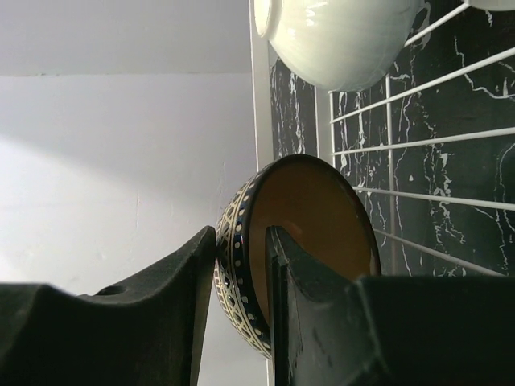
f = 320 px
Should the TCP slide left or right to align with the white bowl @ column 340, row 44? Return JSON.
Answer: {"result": "right"}
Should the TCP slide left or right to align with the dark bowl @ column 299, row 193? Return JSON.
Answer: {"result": "right"}
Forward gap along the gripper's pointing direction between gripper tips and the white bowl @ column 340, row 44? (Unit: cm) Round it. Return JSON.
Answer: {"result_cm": 8}
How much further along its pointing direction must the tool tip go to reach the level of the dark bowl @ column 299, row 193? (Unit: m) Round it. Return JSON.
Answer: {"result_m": 0.04}
